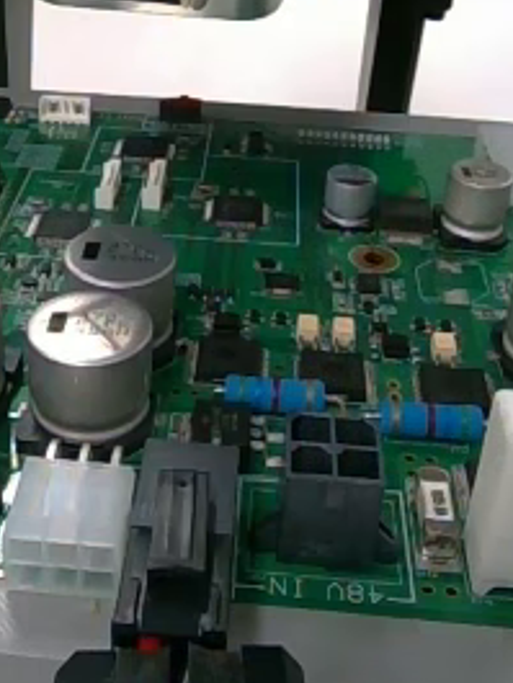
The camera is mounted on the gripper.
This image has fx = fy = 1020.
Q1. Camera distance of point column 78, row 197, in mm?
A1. 206 mm

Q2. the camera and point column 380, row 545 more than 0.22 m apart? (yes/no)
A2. no

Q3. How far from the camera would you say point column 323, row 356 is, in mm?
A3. 163 mm

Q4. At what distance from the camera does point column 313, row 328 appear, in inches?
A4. 7 in

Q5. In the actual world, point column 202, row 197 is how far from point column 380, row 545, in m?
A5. 0.10 m

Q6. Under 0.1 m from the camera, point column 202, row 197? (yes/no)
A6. no

